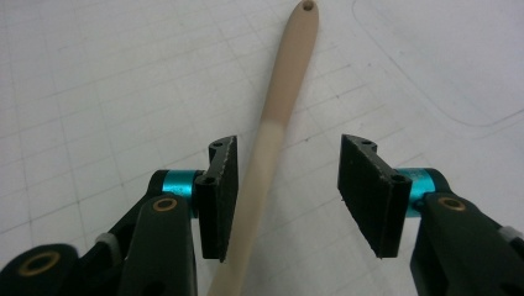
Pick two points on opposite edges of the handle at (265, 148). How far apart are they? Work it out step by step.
Real span ~ 1.6 cm
Edges: (254, 145), (280, 153)
Span in pixels = sqrt((280 - 254)**2 + (153 - 145)**2) = 27 px
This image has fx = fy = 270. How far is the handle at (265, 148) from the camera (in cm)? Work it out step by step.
Depth = focal length * real span / span in pixels = 270 * 1.6 / 27 = 16.0 cm
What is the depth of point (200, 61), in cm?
18.7
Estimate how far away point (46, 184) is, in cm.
14.8
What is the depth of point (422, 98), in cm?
17.9
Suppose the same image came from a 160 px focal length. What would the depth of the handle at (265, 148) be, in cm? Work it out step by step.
Depth = focal length * real span / span in pixels = 160 * 1.6 / 27 = 9.5 cm
